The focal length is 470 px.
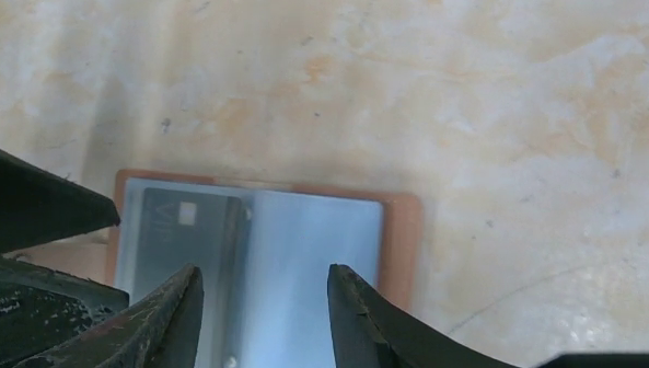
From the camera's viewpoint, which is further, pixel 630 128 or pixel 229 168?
pixel 229 168

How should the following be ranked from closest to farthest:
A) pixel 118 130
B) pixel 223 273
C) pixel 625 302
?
pixel 625 302, pixel 223 273, pixel 118 130

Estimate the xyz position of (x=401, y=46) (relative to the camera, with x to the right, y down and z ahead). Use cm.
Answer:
(3.4, -6.2, 22.1)

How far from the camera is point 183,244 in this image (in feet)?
0.745

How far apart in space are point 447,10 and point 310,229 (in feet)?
0.374

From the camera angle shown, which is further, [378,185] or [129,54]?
[129,54]

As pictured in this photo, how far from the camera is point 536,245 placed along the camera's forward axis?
7.93 inches

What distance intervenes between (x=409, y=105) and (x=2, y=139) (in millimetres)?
239

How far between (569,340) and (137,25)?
0.844 feet

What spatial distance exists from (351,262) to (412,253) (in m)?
0.027

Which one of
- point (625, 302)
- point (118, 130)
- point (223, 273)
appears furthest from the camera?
point (118, 130)

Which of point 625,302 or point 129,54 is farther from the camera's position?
point 129,54

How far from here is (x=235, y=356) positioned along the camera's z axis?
0.219 meters

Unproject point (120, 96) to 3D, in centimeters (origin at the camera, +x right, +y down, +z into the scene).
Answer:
(-11.2, -4.8, 25.3)

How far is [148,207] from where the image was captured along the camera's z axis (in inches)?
9.29

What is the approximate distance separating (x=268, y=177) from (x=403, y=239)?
0.229ft

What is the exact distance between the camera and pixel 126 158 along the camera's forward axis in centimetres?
24.9

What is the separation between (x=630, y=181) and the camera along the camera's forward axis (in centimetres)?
19.6

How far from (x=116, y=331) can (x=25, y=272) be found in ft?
0.226

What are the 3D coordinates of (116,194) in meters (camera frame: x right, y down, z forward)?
(-0.114, 0.006, 0.249)

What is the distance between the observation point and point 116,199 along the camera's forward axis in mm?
248

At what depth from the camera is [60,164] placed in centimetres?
25.9

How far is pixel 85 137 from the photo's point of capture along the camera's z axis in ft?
0.841
